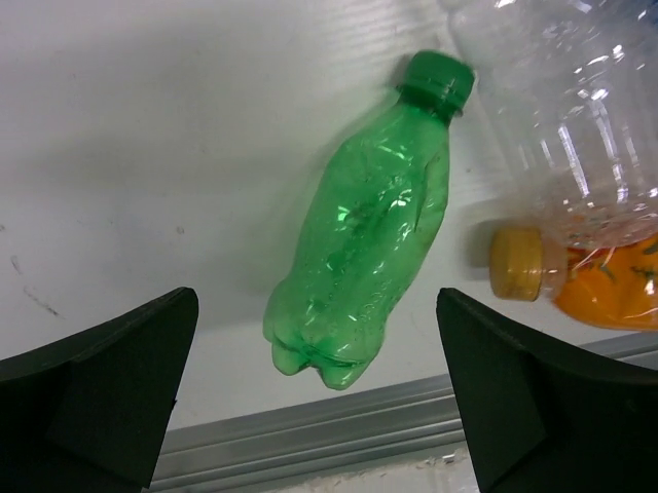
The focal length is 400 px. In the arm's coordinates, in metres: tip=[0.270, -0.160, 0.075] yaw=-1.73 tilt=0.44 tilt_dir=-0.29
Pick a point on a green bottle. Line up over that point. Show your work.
Green bottle: pixel (373, 220)
Going straight down, the gripper lands at: (314, 252)
Gap right in the picture ~ 0.027 m
Gap up in the picture ~ 0.014 m
Picture right, in the arm's axes = (cos(yaw), sin(yaw)) = (cos(-1.73), sin(-1.73)) = (-0.159, -0.987)
Picture up, in the arm's axes = (-sin(yaw), cos(yaw)) = (0.987, -0.159)
Move = gap right * picture right + gap up * picture up = 0.027 * (-0.159, -0.987) + 0.014 * (0.987, -0.159) = (0.010, -0.029) m
New position = tip + move = (0.270, -0.160) + (0.010, -0.029) = (0.280, -0.189) m
Distance to move = sqrt(0.010**2 + (-0.029)**2) = 0.031 m
Lined up before moving (within 0.02 m)? 0.031 >= 0.02, so no
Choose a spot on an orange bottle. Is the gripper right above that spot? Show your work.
Orange bottle: pixel (607, 287)
Going straight down, the gripper lands at: (314, 252)
Gap right in the picture ~ 0.139 m
Gap up in the picture ~ -0.018 m
Picture right, in the arm's axes = (cos(yaw), sin(yaw)) = (cos(-1.73), sin(-1.73)) = (-0.159, -0.987)
Picture up, in the arm's axes = (-sin(yaw), cos(yaw)) = (0.987, -0.159)
Move = gap right * picture right + gap up * picture up = 0.139 * (-0.159, -0.987) + (-0.018) * (0.987, -0.159) = (-0.040, -0.134) m
New position = tip + move = (0.270, -0.160) + (-0.040, -0.134) = (0.230, -0.294) m
Distance to move = sqrt((-0.040)**2 + (-0.134)**2) = 0.140 m
Lined up (within 0.02 m)? 0.140 >= 0.02, so no
